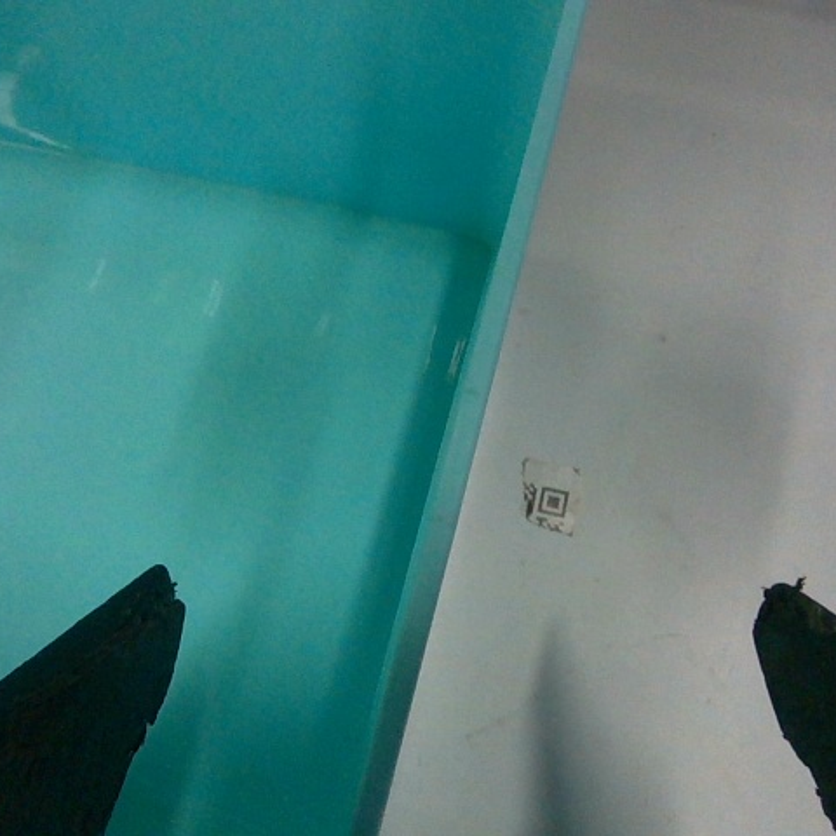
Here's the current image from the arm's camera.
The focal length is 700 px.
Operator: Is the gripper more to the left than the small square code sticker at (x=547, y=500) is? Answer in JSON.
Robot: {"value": true}
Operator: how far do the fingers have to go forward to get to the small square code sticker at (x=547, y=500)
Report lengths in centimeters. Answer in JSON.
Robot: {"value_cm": 8.4}
